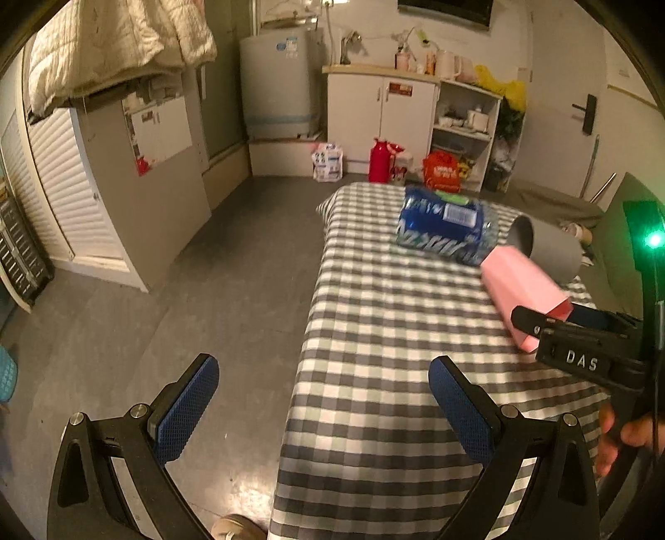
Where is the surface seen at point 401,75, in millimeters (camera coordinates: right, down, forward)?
(491, -1313, 1147)

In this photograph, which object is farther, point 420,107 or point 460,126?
point 460,126

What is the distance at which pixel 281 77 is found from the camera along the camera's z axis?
1.19 meters

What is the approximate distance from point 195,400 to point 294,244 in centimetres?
107.4

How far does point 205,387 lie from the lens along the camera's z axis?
0.300 feet

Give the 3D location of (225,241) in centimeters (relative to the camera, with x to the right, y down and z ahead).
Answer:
(-47.3, -20.8, 115.8)

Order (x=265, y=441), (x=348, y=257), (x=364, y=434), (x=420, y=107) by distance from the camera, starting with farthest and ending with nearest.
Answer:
(x=420, y=107), (x=265, y=441), (x=348, y=257), (x=364, y=434)

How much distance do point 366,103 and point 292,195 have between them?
0.80 metres

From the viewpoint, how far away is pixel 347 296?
23.0cm

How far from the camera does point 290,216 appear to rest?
4.271ft

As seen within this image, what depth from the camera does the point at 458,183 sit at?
1.42 metres

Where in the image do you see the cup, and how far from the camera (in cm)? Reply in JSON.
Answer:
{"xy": [524, 286], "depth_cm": 17.0}

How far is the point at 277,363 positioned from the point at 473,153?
77.24 inches

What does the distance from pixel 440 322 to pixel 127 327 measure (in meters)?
1.06

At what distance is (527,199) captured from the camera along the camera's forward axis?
1684 mm

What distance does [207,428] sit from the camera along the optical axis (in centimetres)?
57.2

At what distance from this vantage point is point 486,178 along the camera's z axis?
1.64 metres

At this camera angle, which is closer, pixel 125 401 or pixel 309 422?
pixel 309 422
